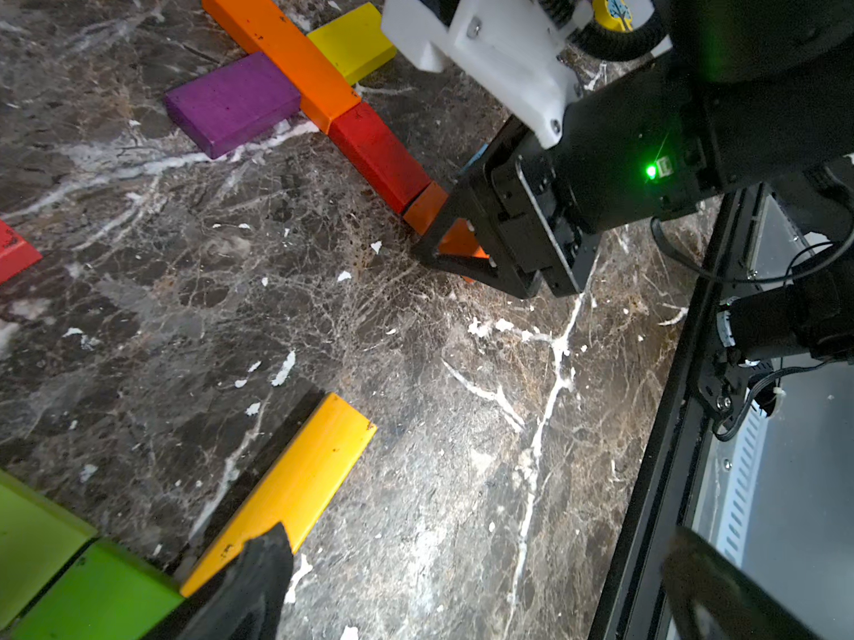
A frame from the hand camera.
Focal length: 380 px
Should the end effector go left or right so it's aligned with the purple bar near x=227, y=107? I'm going with left.
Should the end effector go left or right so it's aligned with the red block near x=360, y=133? I'm going with left.
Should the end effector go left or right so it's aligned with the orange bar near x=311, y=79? I'm going with left.
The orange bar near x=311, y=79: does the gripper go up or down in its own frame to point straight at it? In the tool frame, the vertical direction toward the orange bar near x=311, y=79 is up.
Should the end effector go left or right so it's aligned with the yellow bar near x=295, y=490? I'm going with left.
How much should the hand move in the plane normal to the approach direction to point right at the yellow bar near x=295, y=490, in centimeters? Move the gripper 7.8 centimeters left and 4.9 centimeters down.
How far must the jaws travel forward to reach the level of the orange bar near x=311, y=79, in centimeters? 19.8 centimeters forward.
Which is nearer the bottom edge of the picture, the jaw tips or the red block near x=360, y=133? The jaw tips are nearer the bottom of the picture than the red block near x=360, y=133.
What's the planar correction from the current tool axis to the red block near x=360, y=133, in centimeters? The in-plane displacement from the gripper axis to the red block near x=360, y=133 amounts to 6.6 centimeters left and 8.3 centimeters up.
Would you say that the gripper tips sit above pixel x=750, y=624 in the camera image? Yes.
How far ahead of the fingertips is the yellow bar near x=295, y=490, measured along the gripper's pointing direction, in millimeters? I'd say 60 millimeters.
